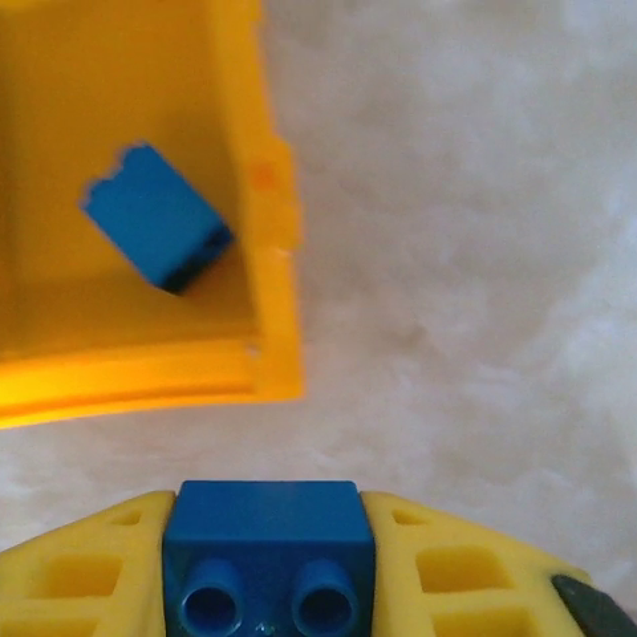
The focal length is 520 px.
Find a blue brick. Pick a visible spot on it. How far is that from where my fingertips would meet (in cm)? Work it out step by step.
Where the fingertips would meet: pixel (254, 521), depth ≈ 9.3 cm
Blue brick: pixel (267, 558), depth ≈ 6.8 cm
Ahead = object depth − fingertip depth = 6.8 − 9.3 = -2.5 cm
Right of the fingertips ≈ 0.1 cm
Down from the fingertips ≈ -0.5 cm
Straight-line distance = √(ahead² + right² + down²) = √((-2.5)² + 0.1² + (-0.5)²) = 2.6 cm
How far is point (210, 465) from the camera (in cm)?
19.8
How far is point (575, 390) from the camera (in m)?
0.182
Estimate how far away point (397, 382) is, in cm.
19.0
